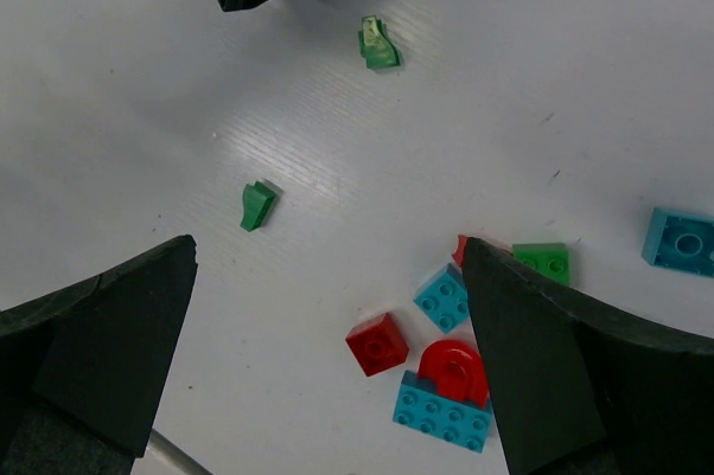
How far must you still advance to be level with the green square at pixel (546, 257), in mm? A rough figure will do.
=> 68
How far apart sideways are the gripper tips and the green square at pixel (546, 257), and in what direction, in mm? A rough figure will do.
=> 127 right
